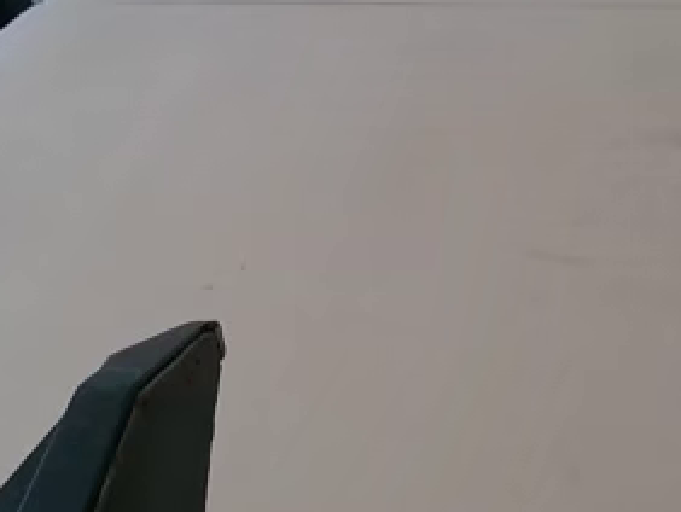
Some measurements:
Query: distance camera pixel (184, 452)
Result: 10.8 centimeters.
Query: For this image, determine the depth of pixel (109, 421).
Result: 9.4 centimeters.
Query: How far does the camera sit from pixel (170, 498)?
Result: 10.3 centimeters.
